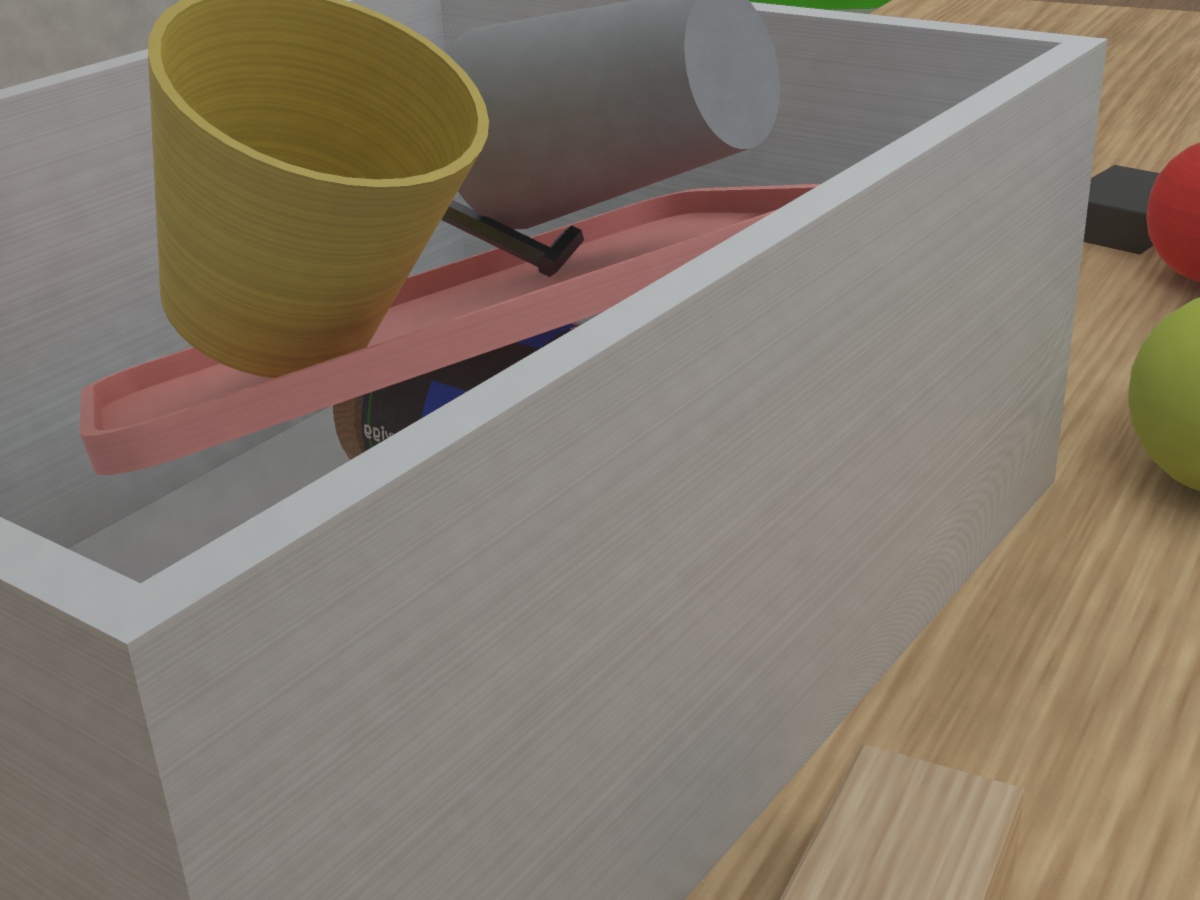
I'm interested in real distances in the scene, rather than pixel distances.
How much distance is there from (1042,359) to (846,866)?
0.761 feet

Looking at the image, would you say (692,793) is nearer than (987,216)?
Yes

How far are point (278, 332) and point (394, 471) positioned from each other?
15.9 cm

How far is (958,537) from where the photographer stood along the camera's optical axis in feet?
1.619

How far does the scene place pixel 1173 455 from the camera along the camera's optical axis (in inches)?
20.97

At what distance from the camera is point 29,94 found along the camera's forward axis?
0.492 m

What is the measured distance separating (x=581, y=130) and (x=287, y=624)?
25.1 centimetres

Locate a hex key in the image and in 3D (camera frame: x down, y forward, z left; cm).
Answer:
[516,240], at (-7.0, 48.8, 2.8)

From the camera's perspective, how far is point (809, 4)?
5.207ft

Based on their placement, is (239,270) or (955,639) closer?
(239,270)

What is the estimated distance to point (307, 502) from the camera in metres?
0.243

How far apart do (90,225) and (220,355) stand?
15.0cm

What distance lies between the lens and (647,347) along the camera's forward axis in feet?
0.995

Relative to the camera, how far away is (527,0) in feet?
2.004

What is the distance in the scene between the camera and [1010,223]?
45.7 centimetres

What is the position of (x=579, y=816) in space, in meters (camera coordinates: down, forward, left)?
(0.083, 0.330, 0.005)

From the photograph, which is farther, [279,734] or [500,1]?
[500,1]

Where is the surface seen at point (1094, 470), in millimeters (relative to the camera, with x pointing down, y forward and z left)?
(8, 575, -194)
